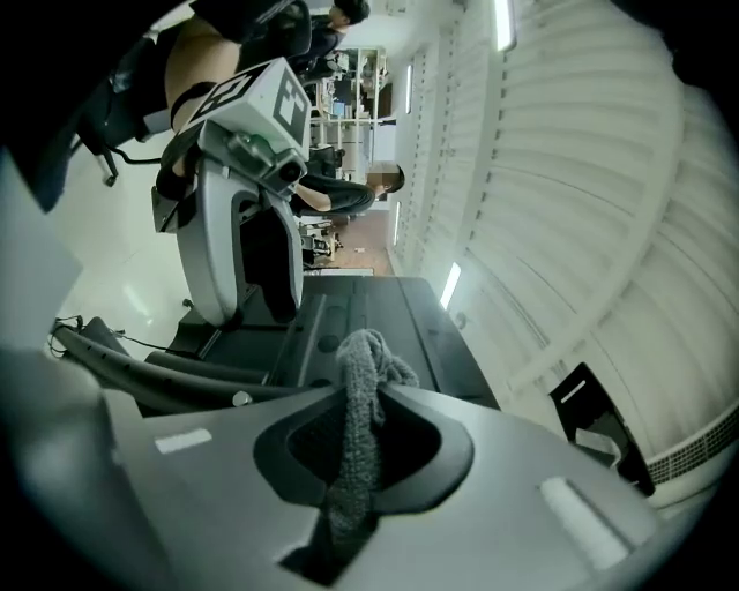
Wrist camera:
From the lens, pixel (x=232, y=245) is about 0.075 m away.
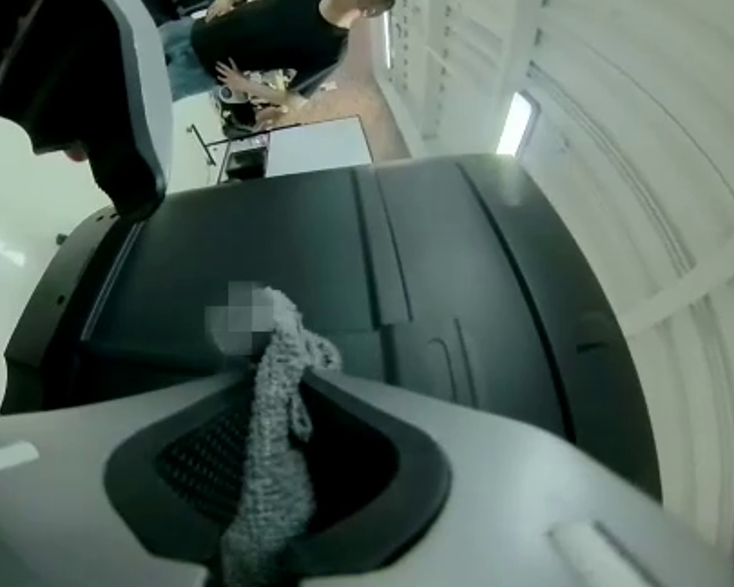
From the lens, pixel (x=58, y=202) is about 0.782 m away.
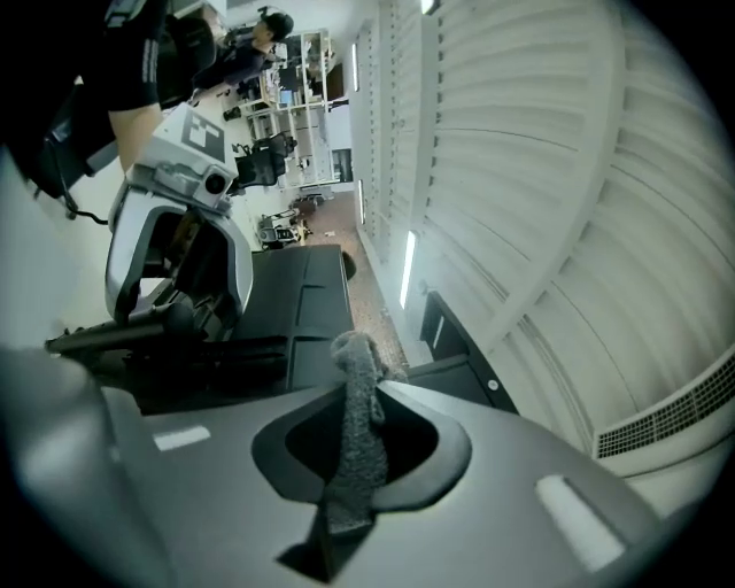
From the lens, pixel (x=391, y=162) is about 2.879 m away.
